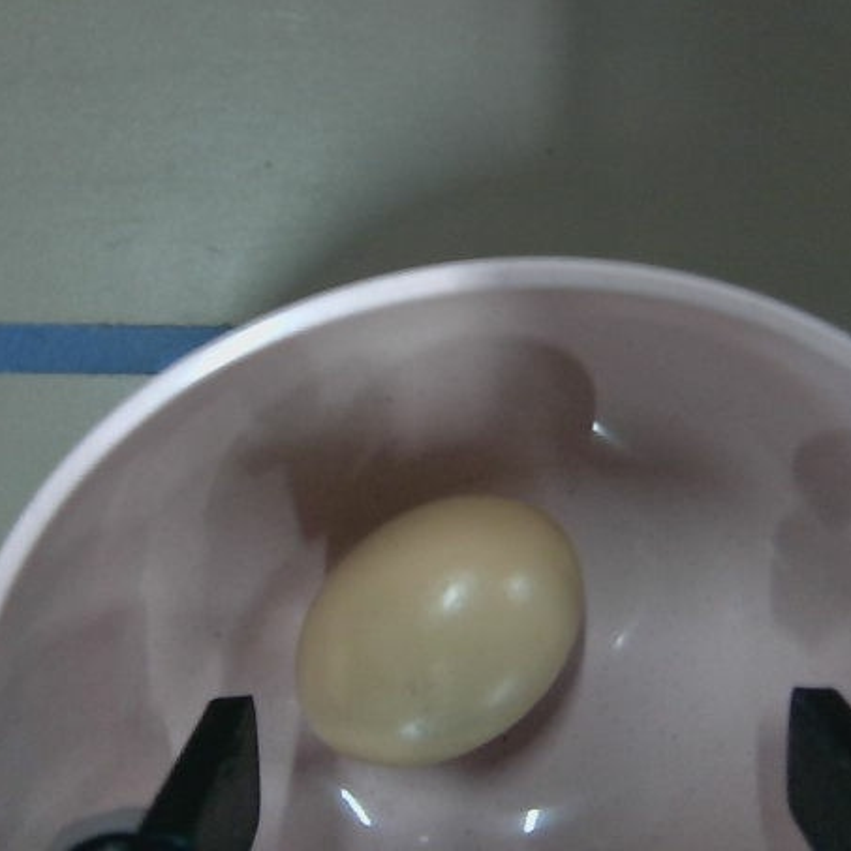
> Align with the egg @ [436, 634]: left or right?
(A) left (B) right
(A) left
